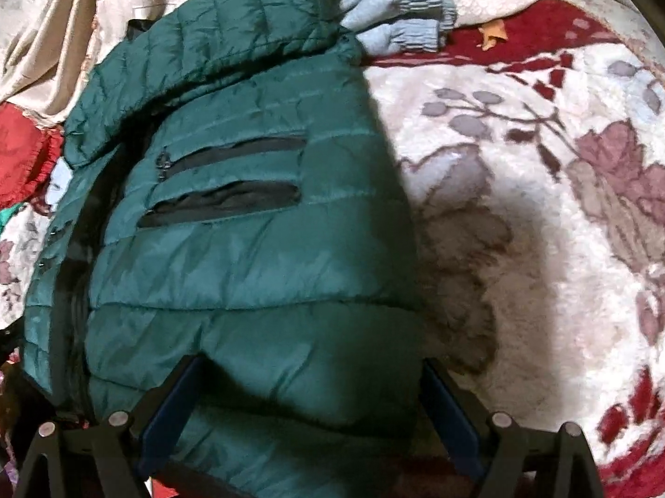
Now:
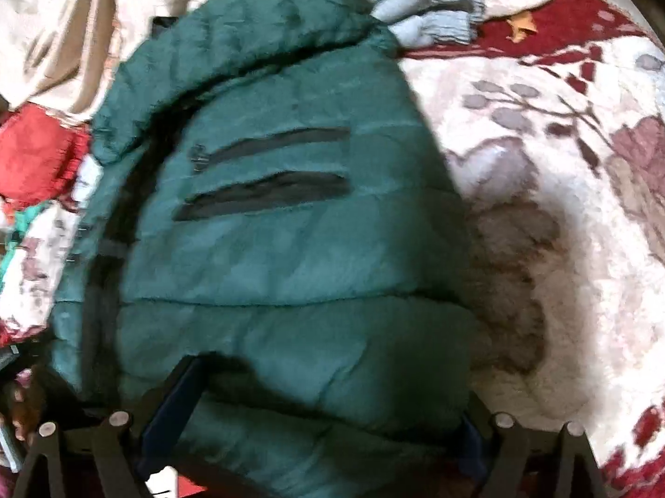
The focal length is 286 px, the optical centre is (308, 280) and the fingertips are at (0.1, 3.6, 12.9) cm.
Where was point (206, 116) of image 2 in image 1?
[173, 122]
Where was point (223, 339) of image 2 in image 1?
[183, 341]
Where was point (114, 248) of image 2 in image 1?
[83, 252]
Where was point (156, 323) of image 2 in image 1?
[121, 327]
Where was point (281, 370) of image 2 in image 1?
[236, 370]
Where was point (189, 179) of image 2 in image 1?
[153, 186]
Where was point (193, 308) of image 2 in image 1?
[155, 312]
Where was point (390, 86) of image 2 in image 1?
[349, 95]
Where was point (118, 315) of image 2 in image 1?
[87, 319]
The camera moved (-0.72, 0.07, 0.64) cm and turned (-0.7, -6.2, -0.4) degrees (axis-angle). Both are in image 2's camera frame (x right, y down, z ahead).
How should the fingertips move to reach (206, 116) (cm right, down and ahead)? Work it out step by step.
Match in image 1: (173, 122)
Lens distortion: too large to triangulate
Estimated depth ~ 22.3 cm
Right of the camera ~ -9.5 cm
Down from the camera ~ -15.4 cm
Offset = (right, down, depth) - fingertips = (-9.5, -15.4, 22.3) - (0.1, 3.6, 12.9) = (-9.6, -19.0, 9.4) cm
Would the fingertips close on that exact spot? no
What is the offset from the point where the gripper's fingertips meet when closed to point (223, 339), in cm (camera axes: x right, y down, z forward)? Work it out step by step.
Match in image 1: (183, 341)
Lens distortion: small
With the camera's turn undone = (183, 341) rotated by (0.7, 6.2, 0.4) degrees = (218, 334)
Shift in x = 218 - 223 = -5 px, too small to triangulate
Estimated depth ~ 11.5 cm
Right of the camera ~ -3.6 cm
Down from the camera ~ 2.5 cm
Offset = (right, down, depth) - fingertips = (-3.6, 2.5, 11.5) - (0.1, 3.6, 12.9) = (-3.7, -1.1, -1.4) cm
Would the fingertips close on that exact spot? maybe
